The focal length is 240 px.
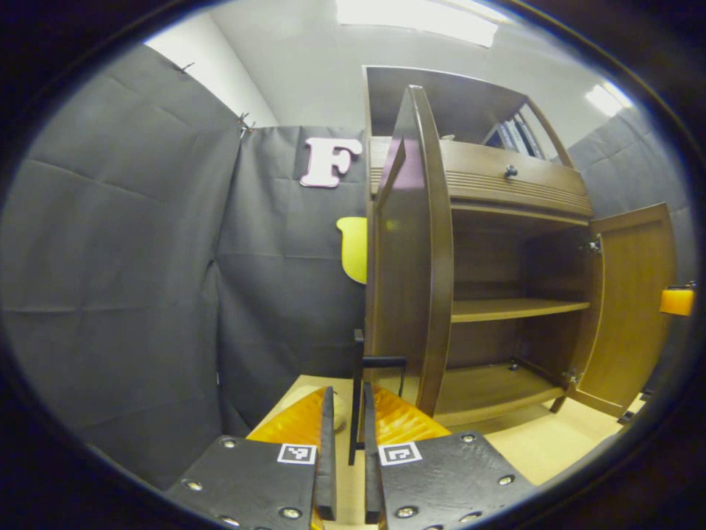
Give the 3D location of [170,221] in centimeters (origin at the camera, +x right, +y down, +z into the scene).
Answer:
(-67.5, -18.6, 67.2)

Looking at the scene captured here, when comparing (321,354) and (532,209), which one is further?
(321,354)

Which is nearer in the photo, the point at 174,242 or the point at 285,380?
the point at 174,242

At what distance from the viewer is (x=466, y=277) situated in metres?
0.746

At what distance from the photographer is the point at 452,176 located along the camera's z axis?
42.5cm

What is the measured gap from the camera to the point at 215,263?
947 mm

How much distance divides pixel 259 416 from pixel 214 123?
173.3cm

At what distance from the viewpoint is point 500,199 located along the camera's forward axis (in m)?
0.409

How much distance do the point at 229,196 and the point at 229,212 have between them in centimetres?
11.0

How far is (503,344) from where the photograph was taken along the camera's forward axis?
28.63 inches

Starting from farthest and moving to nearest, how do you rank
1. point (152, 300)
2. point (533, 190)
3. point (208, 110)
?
point (208, 110) > point (152, 300) > point (533, 190)

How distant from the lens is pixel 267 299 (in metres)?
0.984

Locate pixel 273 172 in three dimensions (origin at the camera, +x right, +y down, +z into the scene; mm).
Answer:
(-413, -556, 1108)

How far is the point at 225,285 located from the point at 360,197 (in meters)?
0.804

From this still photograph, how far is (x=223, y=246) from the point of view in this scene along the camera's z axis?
3.179ft

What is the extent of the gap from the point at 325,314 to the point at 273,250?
40.1 cm

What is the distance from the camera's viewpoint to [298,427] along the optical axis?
82 mm

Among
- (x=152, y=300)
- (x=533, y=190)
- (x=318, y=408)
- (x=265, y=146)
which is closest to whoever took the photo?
(x=318, y=408)

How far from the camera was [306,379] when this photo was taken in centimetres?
96.0

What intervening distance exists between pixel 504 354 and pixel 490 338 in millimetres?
124

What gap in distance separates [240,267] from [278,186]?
0.498 m

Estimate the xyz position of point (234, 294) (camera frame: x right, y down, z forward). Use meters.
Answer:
(-0.530, 0.151, 0.949)

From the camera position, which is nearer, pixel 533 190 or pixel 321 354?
pixel 533 190
